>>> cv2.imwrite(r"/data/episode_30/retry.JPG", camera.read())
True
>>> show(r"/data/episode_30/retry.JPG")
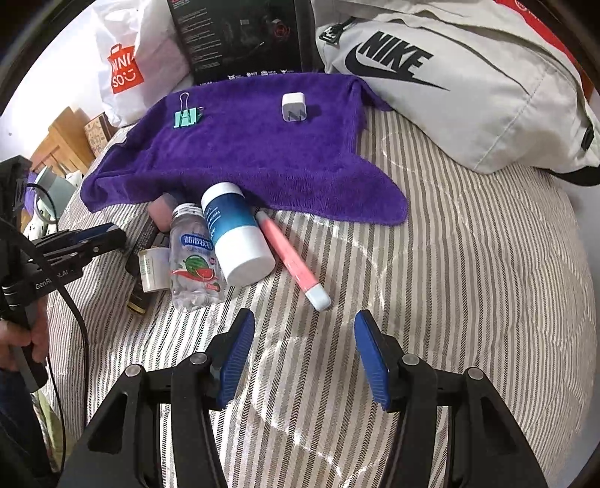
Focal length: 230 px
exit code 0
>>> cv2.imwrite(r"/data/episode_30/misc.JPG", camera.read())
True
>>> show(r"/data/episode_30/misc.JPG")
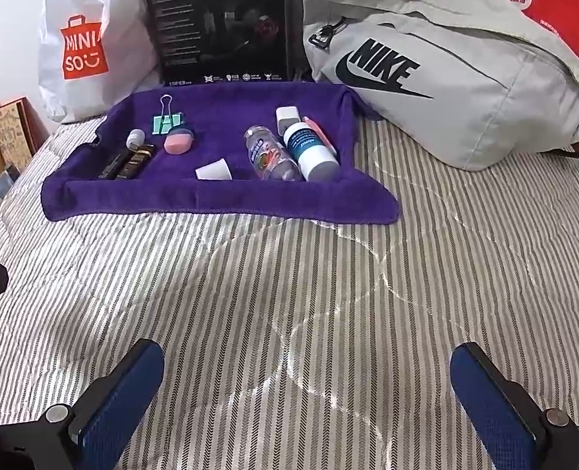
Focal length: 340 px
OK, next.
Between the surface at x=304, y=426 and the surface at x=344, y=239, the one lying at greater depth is the surface at x=344, y=239.
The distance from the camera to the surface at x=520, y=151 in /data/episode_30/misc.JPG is 320 mm.
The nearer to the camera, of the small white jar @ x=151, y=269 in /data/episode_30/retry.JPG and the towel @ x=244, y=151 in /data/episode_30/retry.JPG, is the small white jar.
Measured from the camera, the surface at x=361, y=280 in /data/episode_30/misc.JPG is 271 mm away.
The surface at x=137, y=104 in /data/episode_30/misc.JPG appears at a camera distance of 448 mm.
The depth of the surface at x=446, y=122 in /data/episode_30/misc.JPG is 318 mm.
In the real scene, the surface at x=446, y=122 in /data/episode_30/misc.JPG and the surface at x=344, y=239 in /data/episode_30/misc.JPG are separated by 173 mm, point to point.
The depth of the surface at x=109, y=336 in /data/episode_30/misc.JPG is 249 mm.
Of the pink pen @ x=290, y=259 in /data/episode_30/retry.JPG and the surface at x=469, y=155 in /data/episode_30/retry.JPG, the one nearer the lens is the pink pen @ x=290, y=259 in /data/episode_30/retry.JPG.
